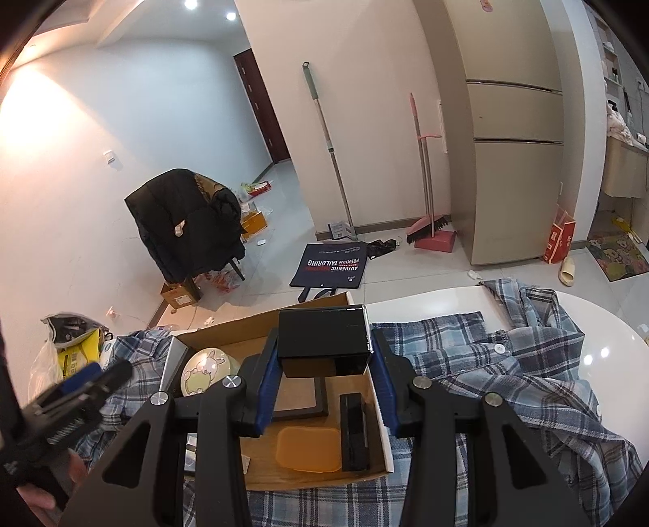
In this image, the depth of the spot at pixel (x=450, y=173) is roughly 1.27 meters.
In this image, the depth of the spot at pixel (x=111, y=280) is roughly 1.28 meters.
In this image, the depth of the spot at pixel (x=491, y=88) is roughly 0.59 meters.
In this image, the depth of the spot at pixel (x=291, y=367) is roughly 0.11 meters.
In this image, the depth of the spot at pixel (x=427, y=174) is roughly 1.14 meters.
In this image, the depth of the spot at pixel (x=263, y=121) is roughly 3.56 meters.
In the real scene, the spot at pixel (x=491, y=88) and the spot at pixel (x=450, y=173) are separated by 0.70 meters, point to point.
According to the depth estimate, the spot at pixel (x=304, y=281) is 1.51 meters from the camera.
